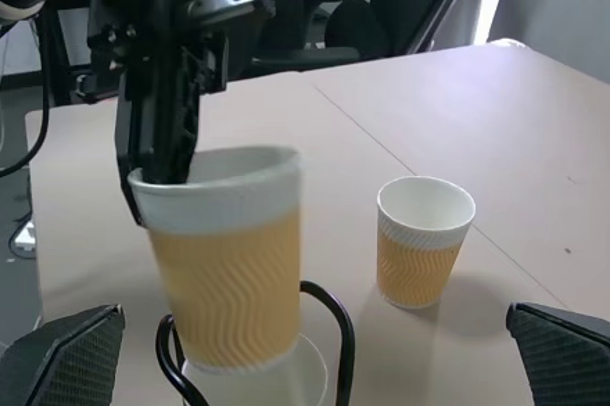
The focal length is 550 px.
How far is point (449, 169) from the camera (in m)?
0.581
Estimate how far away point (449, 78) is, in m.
0.777
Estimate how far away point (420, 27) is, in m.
1.117
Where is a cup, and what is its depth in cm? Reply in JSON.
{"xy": [426, 215], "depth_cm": 42.9}
